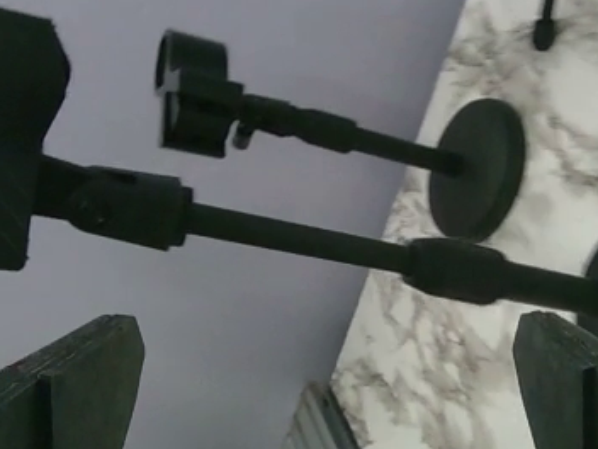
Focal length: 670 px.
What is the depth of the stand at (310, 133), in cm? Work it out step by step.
True size ≈ 23.5 cm
Opposite edges: (166, 103), (520, 177)
Size in pixels = √((520 - 166)² + (177 - 103)²) = 362 px
Depth = focal length · true size / size in pixels = 670 · 23.5 / 362 = 43.5 cm
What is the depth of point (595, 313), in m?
0.304
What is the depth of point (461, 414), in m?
0.473
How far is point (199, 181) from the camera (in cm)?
61.2
